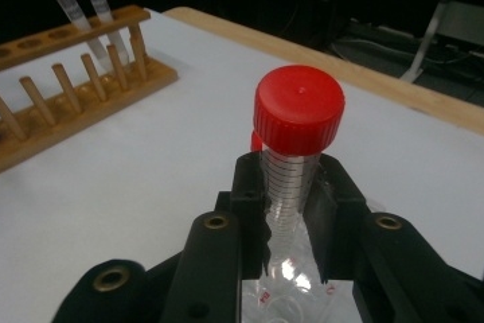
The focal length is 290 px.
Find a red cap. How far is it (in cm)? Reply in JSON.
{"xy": [299, 97], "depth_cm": 6.6}
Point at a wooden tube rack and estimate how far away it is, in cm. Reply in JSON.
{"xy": [27, 131], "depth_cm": 31.0}
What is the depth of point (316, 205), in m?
0.086
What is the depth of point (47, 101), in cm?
34.5
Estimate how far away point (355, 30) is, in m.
2.027
